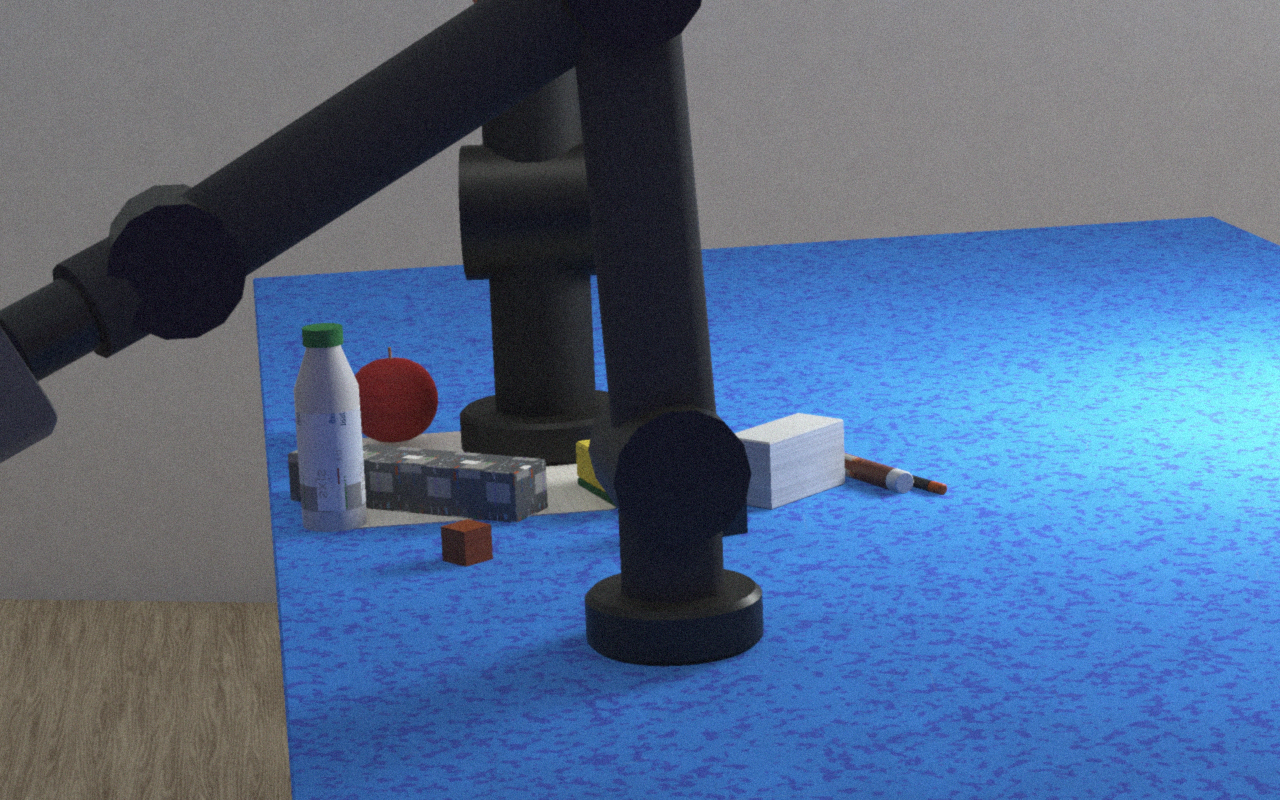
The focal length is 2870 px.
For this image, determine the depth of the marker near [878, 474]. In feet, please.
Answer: Around 7.2 ft
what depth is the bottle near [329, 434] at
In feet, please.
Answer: Around 6.9 ft
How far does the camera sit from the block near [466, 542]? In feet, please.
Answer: Around 6.6 ft
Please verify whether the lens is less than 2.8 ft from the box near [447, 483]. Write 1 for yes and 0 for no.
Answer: 0
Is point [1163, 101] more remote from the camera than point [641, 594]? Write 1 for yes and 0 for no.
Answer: 1
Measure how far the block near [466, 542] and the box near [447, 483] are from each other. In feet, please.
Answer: Around 0.5 ft
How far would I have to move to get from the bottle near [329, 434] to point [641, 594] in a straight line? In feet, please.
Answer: Around 1.3 ft
